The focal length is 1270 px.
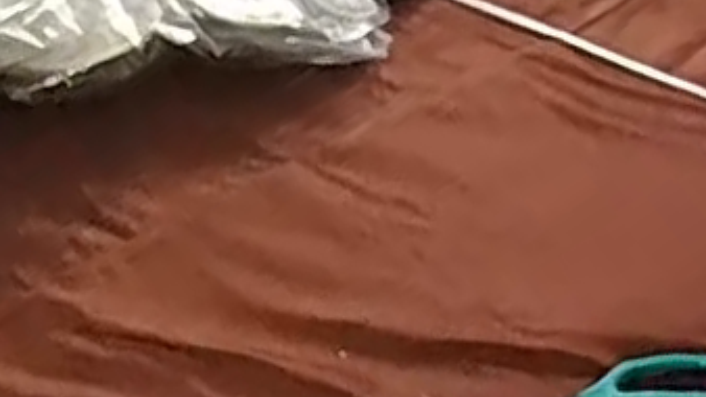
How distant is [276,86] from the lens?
808 millimetres

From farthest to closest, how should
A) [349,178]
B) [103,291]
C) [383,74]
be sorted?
1. [383,74]
2. [349,178]
3. [103,291]

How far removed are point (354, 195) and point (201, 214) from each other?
0.087 meters

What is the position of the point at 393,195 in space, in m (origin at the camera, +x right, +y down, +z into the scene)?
(0.023, -0.002, 0.712)

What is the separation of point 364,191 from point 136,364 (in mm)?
181

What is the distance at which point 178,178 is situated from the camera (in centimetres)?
72.1

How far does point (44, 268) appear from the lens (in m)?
0.651

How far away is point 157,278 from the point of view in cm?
64.2

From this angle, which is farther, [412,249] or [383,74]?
[383,74]

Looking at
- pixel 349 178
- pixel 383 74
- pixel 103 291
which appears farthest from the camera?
pixel 383 74

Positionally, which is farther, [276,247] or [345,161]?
[345,161]

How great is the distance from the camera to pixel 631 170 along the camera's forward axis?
73.1cm

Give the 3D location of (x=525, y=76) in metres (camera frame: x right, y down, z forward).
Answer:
(0.111, -0.078, 0.813)

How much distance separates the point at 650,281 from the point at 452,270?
0.102 metres

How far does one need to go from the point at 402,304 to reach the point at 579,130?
0.196 metres

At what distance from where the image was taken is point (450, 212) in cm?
70.0

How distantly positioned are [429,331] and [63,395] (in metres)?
0.177

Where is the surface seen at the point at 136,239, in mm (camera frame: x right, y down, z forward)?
(-114, 22, 669)

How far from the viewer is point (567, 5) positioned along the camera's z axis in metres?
0.901

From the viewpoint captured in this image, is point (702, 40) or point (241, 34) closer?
point (241, 34)

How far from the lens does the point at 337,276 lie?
649 millimetres

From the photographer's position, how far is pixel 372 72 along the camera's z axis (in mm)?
814

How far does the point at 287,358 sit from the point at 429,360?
0.066 m
